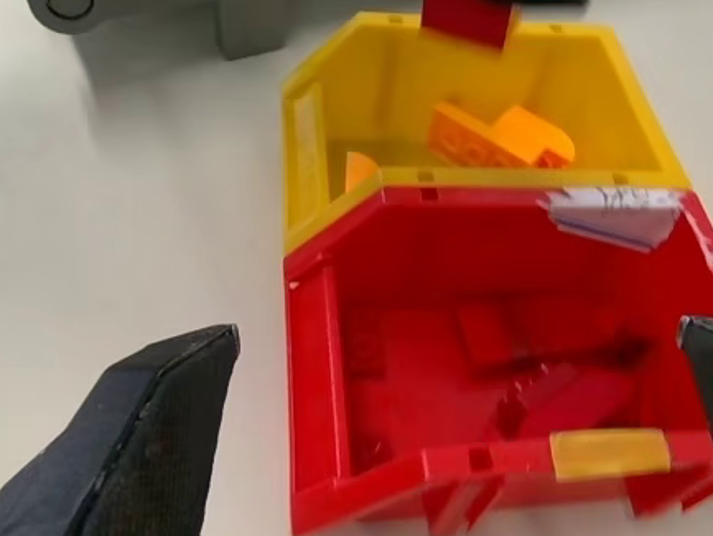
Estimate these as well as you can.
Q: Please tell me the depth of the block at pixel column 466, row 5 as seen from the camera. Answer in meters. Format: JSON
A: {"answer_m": 0.226}
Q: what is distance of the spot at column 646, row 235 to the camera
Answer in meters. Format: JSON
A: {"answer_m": 0.276}
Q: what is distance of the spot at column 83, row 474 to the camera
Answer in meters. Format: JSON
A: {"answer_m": 0.063}
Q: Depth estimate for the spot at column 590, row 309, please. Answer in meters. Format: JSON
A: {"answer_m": 0.301}
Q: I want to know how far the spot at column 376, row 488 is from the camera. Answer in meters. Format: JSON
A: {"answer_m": 0.199}
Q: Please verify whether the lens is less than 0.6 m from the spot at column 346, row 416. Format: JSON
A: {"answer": true}
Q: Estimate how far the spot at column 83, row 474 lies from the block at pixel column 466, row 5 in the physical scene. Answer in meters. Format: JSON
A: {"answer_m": 0.207}
